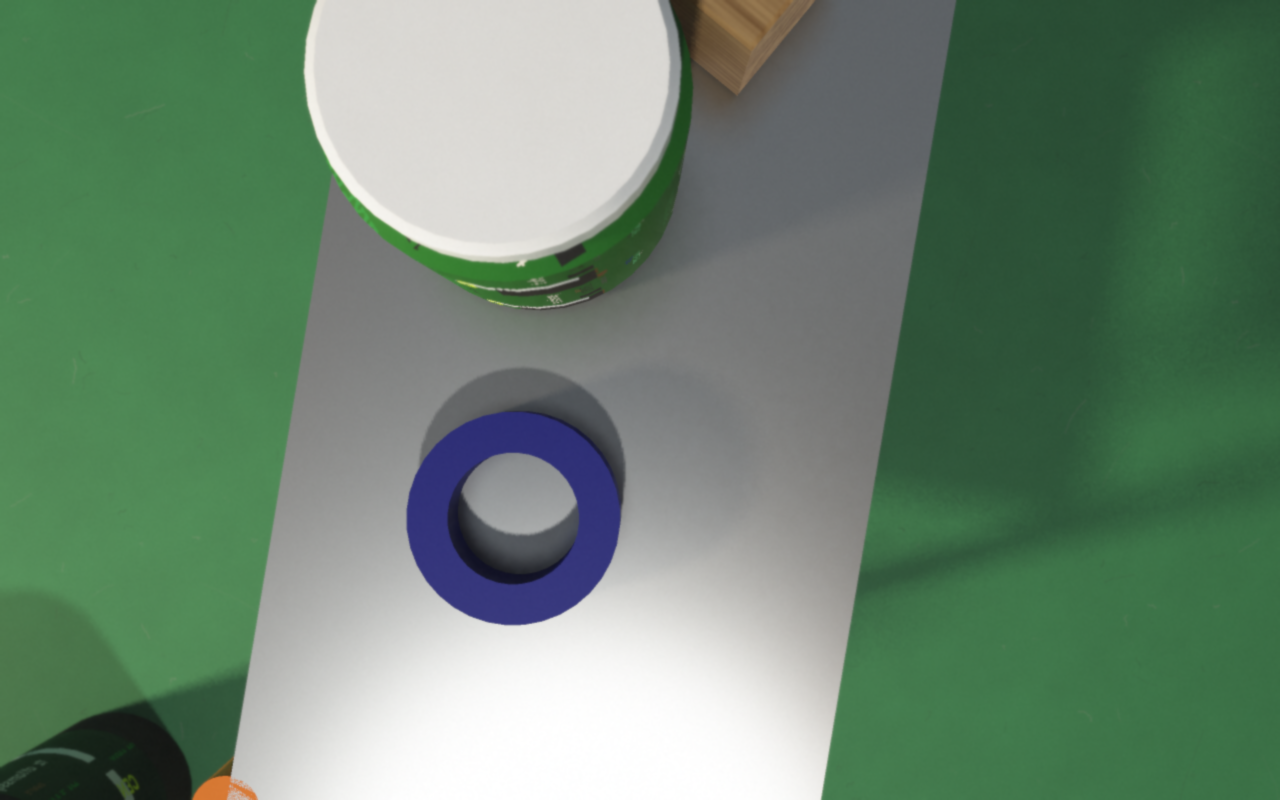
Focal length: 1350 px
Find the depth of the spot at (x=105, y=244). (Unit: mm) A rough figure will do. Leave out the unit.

770

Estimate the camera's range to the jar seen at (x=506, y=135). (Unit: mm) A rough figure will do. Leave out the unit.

233

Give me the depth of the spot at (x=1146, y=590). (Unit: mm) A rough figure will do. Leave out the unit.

771

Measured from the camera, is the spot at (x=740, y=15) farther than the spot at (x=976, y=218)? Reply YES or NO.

NO.

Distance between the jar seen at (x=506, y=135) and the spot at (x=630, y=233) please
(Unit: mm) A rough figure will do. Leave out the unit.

33

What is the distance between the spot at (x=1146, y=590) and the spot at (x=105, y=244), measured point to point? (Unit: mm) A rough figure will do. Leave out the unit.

628

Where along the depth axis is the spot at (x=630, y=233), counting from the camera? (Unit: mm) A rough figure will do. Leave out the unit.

254

